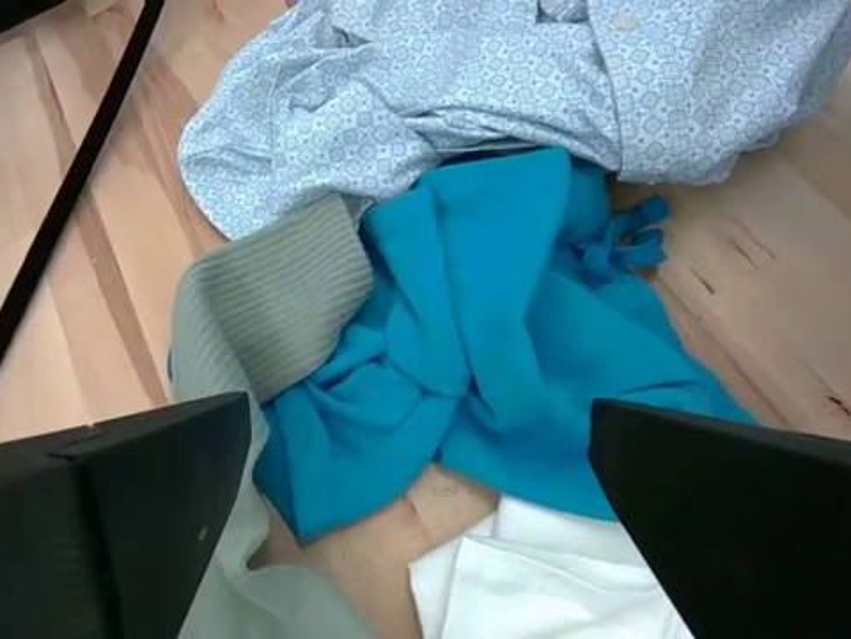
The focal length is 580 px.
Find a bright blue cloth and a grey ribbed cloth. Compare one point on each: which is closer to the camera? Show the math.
Bright blue cloth: pixel (509, 327), depth ≈ 23.8 cm
Grey ribbed cloth: pixel (272, 293), depth ≈ 26.8 cm
Compare the depths: 23.8 < 26.8
Answer: bright blue cloth
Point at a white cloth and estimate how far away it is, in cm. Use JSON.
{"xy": [539, 575], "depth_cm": 23.3}
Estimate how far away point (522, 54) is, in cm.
19.8
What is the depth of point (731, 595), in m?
0.068
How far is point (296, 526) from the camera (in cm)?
26.3
